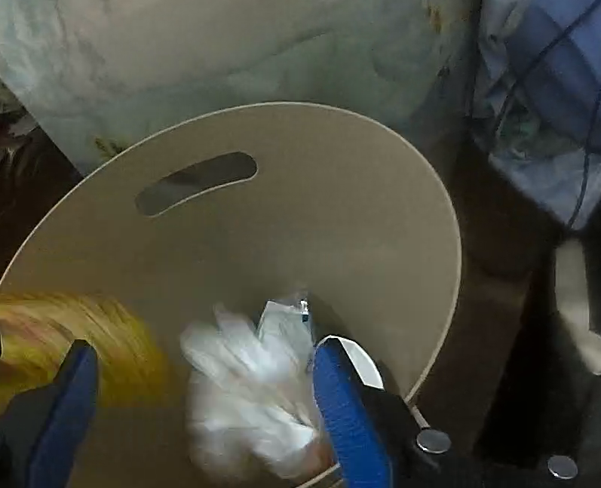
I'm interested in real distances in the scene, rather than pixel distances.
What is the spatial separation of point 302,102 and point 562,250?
0.911 ft

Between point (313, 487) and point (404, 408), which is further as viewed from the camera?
point (313, 487)

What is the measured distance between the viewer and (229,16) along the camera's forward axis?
0.213 metres

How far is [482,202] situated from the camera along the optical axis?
42.6 cm

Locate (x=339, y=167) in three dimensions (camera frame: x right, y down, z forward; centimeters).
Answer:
(2.1, -3.9, 23.9)

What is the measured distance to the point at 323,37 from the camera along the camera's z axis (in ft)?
0.711

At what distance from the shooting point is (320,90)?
24.3 centimetres

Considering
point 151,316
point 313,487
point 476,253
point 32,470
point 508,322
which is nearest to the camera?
point 32,470

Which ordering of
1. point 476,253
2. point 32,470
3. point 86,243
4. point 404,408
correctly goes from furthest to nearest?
point 476,253 → point 86,243 → point 404,408 → point 32,470

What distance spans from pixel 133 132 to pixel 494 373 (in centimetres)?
33.2

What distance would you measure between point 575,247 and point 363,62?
273mm

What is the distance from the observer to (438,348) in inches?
5.14

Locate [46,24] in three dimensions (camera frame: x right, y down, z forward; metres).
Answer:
(-0.171, -0.157, 0.265)

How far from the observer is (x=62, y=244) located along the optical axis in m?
0.236

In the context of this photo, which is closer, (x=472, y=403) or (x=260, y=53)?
(x=260, y=53)

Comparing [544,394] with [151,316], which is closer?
[151,316]

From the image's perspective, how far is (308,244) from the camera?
28.9cm

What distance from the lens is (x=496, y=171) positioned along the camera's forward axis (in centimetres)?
44.1

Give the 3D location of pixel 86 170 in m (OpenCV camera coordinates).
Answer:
(-0.227, -0.080, 0.458)

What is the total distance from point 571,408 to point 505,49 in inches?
11.97

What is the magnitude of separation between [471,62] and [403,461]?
1.304ft

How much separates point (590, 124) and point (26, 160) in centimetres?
60.3

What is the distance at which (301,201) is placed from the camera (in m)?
0.271
